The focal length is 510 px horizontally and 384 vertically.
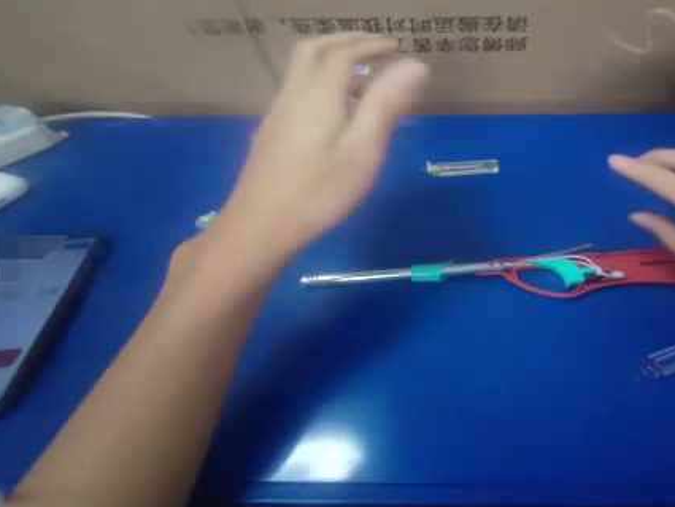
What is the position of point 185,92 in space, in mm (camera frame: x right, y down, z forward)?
(-143, -209, 512)

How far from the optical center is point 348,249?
0.388 metres

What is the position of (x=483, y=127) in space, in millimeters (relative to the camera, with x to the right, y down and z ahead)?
(133, -154, 439)

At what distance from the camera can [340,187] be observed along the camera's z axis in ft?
0.771

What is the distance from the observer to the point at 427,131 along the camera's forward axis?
17.52 inches

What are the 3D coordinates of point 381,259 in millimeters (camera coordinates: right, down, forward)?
(33, 4, 379)

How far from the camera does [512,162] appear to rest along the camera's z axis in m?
0.402

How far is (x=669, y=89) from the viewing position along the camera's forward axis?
389 millimetres

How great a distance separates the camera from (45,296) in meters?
0.404

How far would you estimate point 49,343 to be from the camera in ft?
1.285

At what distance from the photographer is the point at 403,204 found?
0.402 meters

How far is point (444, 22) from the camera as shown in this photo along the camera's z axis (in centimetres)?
37.1
